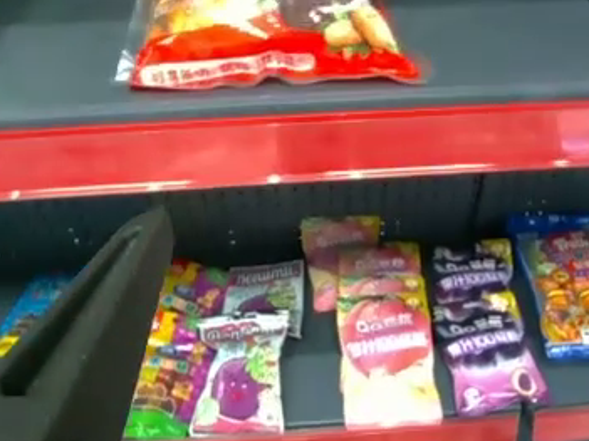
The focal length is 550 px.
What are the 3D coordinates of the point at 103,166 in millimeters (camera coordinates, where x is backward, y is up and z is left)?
(-335, 30, 110)

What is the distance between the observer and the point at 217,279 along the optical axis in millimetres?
772

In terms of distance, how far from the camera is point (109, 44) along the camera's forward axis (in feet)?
1.34

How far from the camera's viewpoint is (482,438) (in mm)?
611

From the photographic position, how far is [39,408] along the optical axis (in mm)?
77

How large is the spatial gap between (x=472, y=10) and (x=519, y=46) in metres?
0.07

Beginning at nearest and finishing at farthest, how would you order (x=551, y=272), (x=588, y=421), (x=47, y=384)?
(x=47, y=384) → (x=588, y=421) → (x=551, y=272)

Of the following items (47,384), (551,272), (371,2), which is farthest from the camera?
(551,272)

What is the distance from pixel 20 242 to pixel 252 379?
1.323ft

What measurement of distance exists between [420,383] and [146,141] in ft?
1.45

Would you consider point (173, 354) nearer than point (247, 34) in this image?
No

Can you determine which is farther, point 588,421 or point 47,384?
point 588,421

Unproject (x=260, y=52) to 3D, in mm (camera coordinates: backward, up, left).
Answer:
(-342, 100, 19)

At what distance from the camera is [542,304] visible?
2.189 ft

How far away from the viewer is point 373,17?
333 mm

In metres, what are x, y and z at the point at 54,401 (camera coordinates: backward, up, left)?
(-0.078, -0.025, 0.033)

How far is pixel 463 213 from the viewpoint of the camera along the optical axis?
0.78 m

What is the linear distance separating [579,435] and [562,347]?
10.4 cm

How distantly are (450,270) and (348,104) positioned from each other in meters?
0.47

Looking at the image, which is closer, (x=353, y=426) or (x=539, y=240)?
(x=353, y=426)

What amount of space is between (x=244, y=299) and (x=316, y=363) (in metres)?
0.13

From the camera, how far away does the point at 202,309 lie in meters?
0.73

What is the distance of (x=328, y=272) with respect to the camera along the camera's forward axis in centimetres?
75.9
